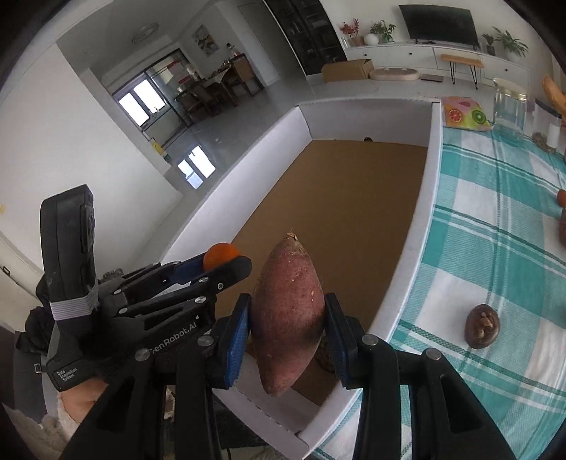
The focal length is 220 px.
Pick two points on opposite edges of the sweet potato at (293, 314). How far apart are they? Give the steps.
Real size ≈ 3.7 cm
Endpoints: (250, 312), (323, 316)
Size in pixels = √((323 − 250)² + (316 − 312)²) = 73 px
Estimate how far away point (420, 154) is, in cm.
30.9
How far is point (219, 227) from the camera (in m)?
0.342
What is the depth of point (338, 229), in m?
0.299
